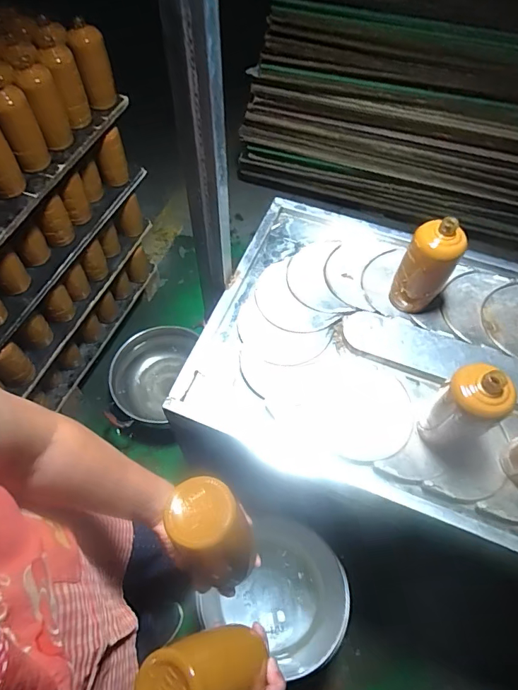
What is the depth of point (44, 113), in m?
0.938
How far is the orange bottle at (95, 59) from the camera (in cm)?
103.8
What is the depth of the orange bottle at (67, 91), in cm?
99.2
